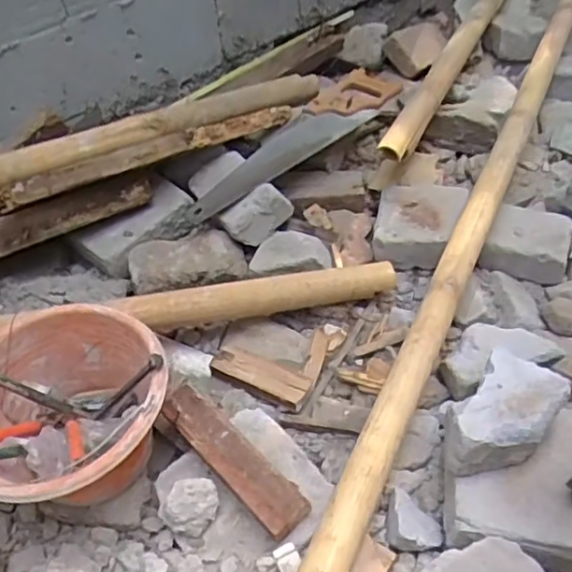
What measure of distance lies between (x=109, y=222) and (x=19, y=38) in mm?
334

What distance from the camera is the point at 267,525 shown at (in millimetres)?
762

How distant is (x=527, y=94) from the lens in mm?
1157

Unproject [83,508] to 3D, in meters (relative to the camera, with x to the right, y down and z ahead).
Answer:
(-0.263, 0.291, 0.849)

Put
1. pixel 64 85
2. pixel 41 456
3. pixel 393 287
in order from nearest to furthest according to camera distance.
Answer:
pixel 41 456
pixel 393 287
pixel 64 85

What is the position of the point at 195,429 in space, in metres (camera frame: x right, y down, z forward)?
(-0.117, 0.188, 0.847)

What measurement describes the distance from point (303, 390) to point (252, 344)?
126 millimetres

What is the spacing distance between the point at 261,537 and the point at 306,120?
2.500 feet

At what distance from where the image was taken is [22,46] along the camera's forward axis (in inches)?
43.96

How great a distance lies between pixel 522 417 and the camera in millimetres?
723

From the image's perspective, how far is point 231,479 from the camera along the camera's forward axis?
2.597 ft

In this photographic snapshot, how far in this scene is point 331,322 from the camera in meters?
1.08

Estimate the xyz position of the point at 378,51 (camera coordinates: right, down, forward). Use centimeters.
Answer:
(21.5, -54.4, 149.7)

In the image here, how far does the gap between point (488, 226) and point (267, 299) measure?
1.199ft

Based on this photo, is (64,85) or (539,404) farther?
(64,85)

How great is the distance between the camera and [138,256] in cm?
107.0

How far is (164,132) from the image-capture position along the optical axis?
115.9 cm

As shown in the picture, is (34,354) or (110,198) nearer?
(34,354)

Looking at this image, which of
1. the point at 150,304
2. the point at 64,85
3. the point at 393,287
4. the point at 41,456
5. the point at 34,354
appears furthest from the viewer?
the point at 64,85

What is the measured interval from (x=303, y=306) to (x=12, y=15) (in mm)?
672

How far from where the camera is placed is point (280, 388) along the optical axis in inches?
36.78

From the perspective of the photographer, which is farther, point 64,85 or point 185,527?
point 64,85

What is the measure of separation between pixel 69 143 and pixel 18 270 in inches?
9.87
